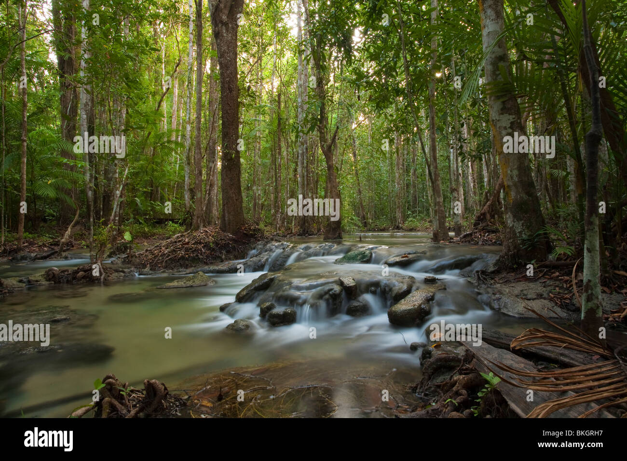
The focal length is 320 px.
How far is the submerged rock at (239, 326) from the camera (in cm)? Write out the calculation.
Opposite edges: (226, 326), (251, 326)
Physical size ~ 37.0 cm
Size in pixels = 251 - 226 = 25 px
Depth = focal length * physical size / size in pixels = 320 * 37.0 / 25 = 473.6 cm
